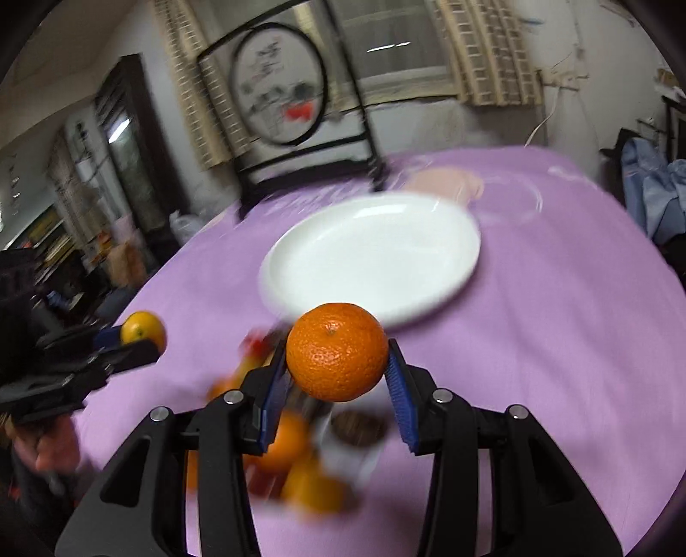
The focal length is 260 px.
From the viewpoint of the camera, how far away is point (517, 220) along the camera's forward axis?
0.279m

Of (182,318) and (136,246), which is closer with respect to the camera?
(182,318)

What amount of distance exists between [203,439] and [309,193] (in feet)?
1.825

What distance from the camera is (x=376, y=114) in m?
0.932

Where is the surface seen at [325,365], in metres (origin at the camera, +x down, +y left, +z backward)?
(0.033, 0.005, -0.097)

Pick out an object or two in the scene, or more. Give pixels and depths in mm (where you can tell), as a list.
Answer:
- mandarin (337, 351): 98 mm
- dish (373, 256): 314 mm
- yellow fruit (143, 330)

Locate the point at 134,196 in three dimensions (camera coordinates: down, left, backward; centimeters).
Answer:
(-57.0, 140.2, -133.3)

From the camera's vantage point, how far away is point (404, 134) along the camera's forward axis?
95.8 centimetres

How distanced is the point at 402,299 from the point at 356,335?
0.153 meters

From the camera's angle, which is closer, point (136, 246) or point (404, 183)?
point (404, 183)

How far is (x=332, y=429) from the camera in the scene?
6.08 inches

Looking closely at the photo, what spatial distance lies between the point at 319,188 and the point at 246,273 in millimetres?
282

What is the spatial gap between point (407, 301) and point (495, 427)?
0.593 feet

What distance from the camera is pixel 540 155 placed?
392 mm

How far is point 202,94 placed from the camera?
88.4 centimetres

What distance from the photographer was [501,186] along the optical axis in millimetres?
347

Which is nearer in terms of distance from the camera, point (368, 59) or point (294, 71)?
point (294, 71)

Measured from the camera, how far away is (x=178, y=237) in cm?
116.9
